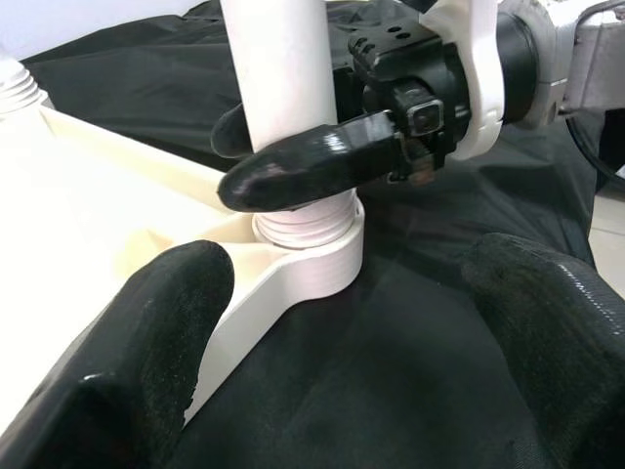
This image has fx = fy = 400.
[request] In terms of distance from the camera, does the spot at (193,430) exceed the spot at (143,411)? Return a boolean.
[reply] True
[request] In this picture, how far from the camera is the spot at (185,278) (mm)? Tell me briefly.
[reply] 78 mm.
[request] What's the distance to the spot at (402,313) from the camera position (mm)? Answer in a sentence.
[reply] I'd say 225 mm.
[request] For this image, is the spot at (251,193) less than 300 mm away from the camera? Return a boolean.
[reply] True
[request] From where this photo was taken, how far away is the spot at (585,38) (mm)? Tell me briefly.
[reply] Around 154 mm.
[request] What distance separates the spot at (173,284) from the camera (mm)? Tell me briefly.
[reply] Somewhere near 75 mm.
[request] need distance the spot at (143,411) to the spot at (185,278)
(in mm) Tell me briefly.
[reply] Looks like 25 mm.
